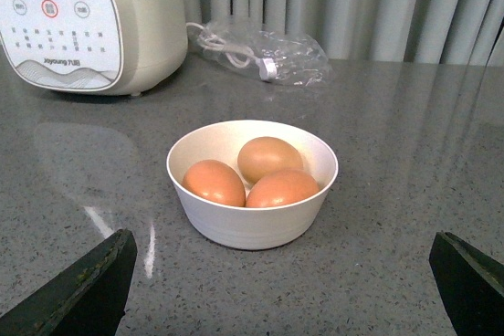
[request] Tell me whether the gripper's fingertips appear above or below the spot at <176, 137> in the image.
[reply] below
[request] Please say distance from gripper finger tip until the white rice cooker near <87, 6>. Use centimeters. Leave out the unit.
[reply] 37.5
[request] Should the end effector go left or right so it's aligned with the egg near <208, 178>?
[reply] left
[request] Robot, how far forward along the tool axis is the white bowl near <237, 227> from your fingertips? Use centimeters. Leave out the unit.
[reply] 9.2
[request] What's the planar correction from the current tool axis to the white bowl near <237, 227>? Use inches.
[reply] 0.5 to the left / 2.9 down
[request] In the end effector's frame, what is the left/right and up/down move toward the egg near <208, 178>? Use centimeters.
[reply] 3.4 to the left / 6.2 down
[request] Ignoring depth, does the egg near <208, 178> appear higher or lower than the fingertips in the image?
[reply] higher
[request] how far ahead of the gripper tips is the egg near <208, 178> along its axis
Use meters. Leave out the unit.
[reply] 0.127
